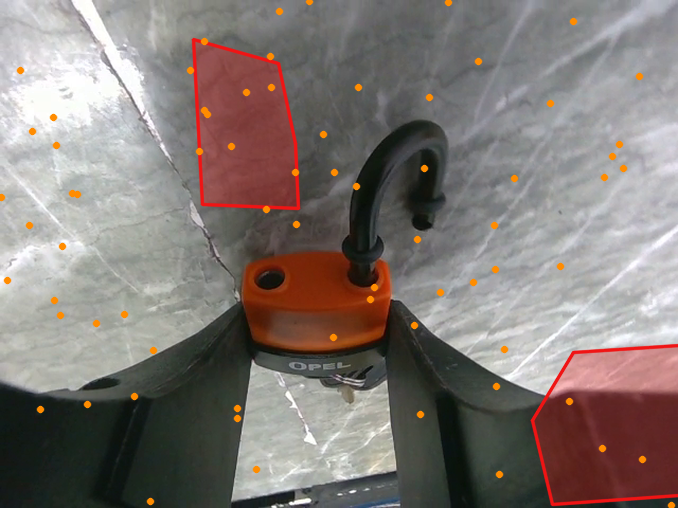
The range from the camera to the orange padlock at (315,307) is 11 centimeters.
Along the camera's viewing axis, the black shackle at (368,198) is 9 centimeters out.
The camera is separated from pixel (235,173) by 11 centimeters.
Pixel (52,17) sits 8 centimeters from the camera.
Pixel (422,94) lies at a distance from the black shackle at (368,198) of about 3 centimeters.
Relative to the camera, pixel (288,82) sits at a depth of 9 centimeters.
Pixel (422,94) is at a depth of 10 centimeters.
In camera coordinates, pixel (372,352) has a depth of 13 centimeters.
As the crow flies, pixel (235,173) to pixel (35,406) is 7 centimeters.
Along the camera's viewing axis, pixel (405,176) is 12 centimeters out.
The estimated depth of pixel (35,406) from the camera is 4 centimeters.
